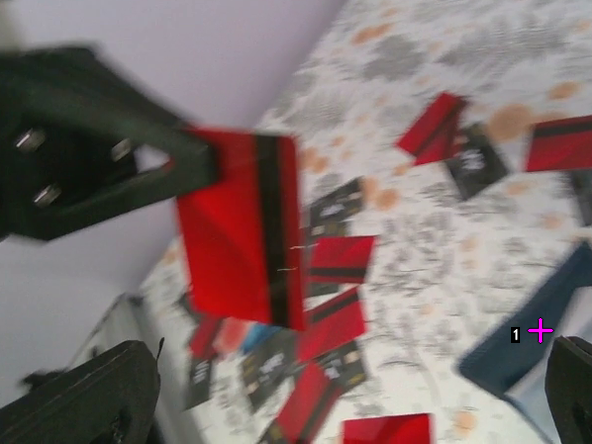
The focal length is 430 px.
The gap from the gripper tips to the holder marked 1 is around 19 centimetres.
